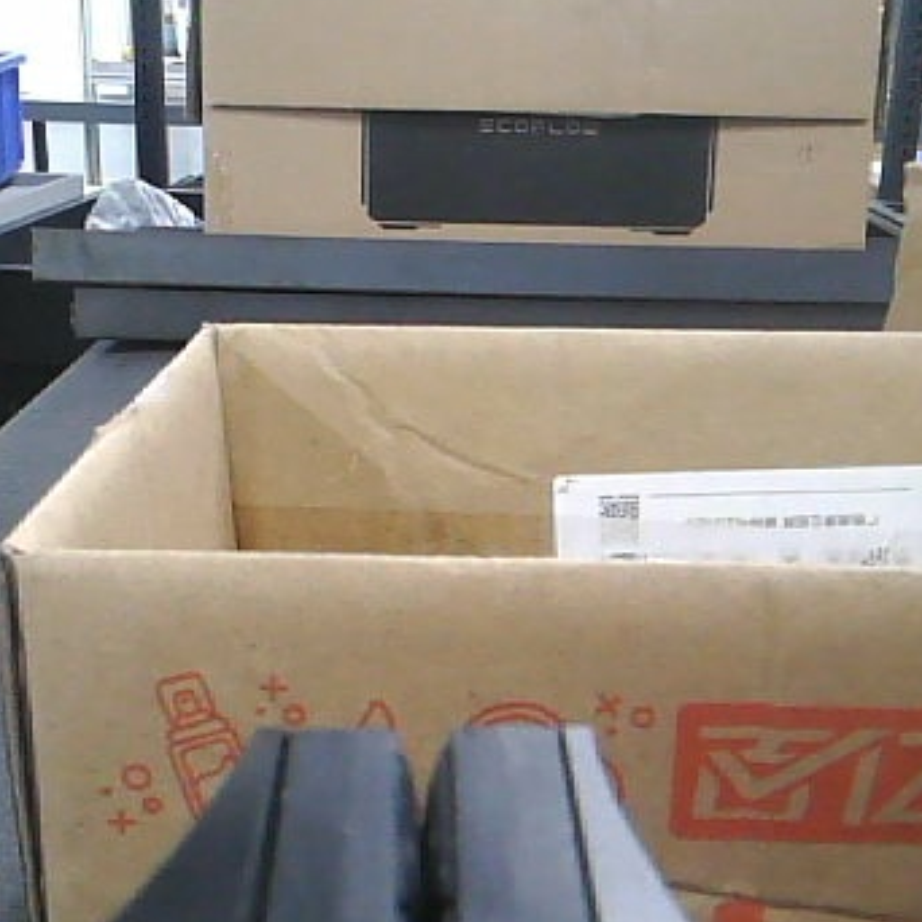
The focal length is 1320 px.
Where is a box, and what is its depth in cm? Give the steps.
Position in the image: (618, 79)
Edge pixels: (204, 74), (875, 84)
Apparent size = sqrt((875 - 204)**2 + (84 - 74)**2) = 671 px
True size ~ 47.5 cm
Depth = focal length * true size / apparent size = 1320 * 47.5 / 671 = 93.4 cm
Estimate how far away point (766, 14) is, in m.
0.91
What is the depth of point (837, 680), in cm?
21.1
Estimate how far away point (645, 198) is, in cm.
96.0
